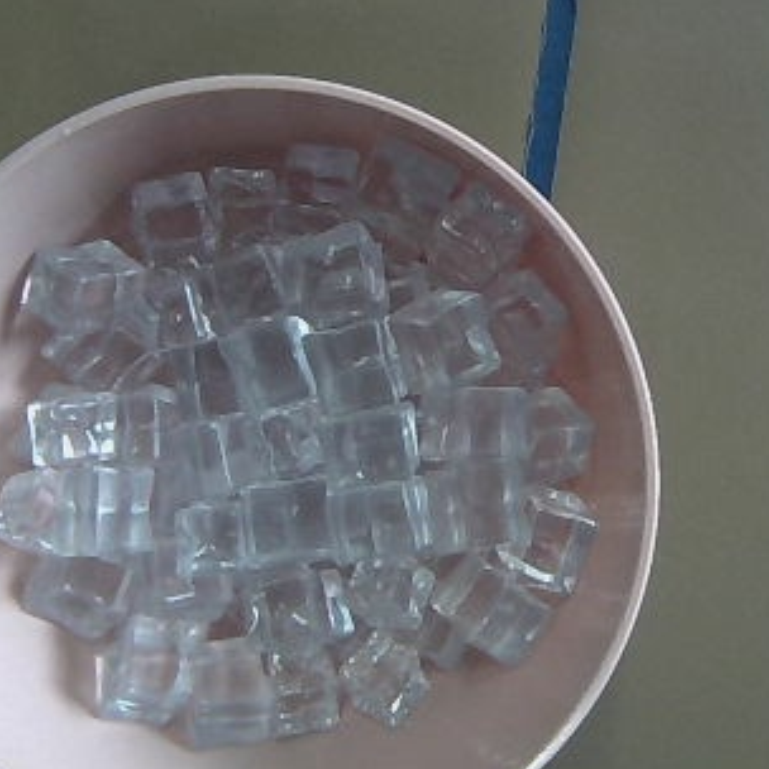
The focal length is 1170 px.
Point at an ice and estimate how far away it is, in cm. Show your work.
Pixel: (72, 590)
Edge pixels: (30, 577), (126, 609)
Size in the image = √((126 − 30)² + (609 − 577)²) = 101 px
Real size ≈ 2.9 cm
Depth = focal length × real size ÷ size in the image = 1170 × 2.9 ÷ 101 = 33.6 cm
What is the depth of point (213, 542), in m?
0.332
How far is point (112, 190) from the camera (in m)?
0.331
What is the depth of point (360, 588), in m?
0.341
